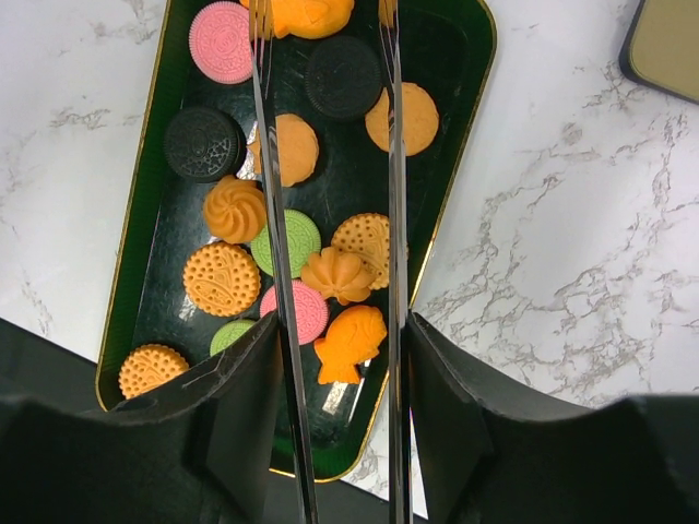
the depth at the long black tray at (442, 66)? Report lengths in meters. 0.25 meters
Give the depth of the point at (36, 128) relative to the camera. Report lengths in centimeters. 27 centimeters
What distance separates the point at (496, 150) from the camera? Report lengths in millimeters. 264 millimeters
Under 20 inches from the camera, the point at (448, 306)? yes
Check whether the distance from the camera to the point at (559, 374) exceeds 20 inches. no
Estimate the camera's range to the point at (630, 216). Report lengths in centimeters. 27 centimeters
